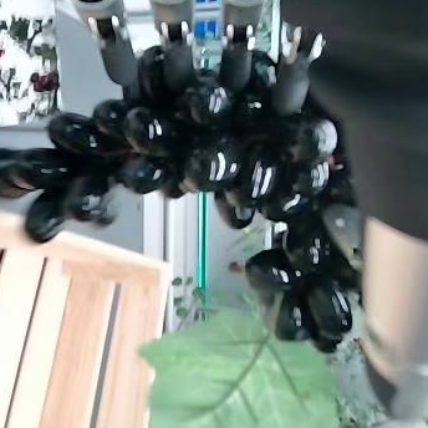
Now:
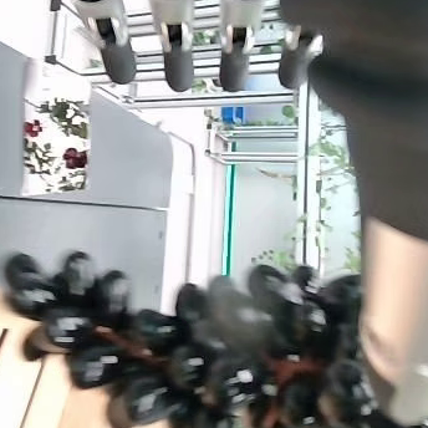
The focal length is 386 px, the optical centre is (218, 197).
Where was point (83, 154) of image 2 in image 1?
[52, 78]
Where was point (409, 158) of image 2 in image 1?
on the gripper
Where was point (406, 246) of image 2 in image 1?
on the gripper
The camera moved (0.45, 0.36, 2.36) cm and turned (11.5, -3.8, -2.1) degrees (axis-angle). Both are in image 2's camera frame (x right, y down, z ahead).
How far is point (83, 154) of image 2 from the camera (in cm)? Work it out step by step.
Same point in image 1: (52, 78)
Lens distortion: small
Without the rotation = (52, 78) rotated by (-11.5, 3.8, 2.1) degrees = (90, 156)
Shift in x = 90 - 83 = 7 px, too small to triangulate
Depth by eye: about 50.1 cm
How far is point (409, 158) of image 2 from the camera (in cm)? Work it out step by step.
Same point in image 1: it moves with the camera, so can't triangulate
Depth by eye: about 6.0 cm
